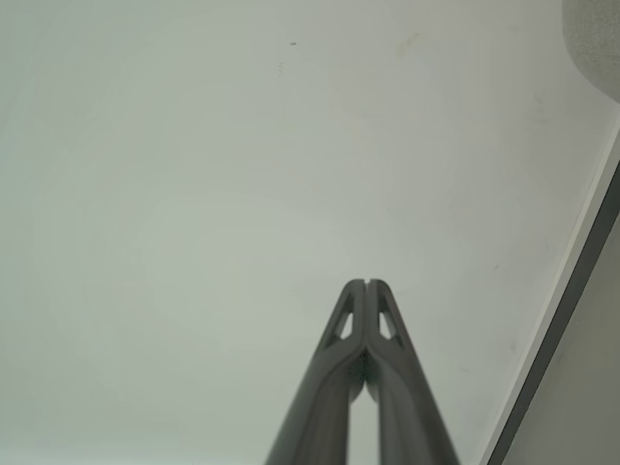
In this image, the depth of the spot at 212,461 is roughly 98.4 centimetres.
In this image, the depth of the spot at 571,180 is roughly 58.0 centimetres.
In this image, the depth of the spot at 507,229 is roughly 62.9 centimetres.
